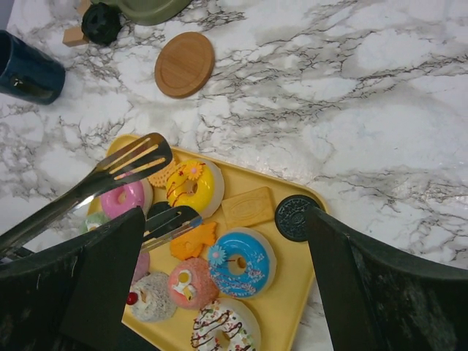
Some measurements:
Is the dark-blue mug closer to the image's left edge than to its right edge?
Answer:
Yes.
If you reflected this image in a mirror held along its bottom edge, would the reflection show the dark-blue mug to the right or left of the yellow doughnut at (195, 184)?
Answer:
Left.
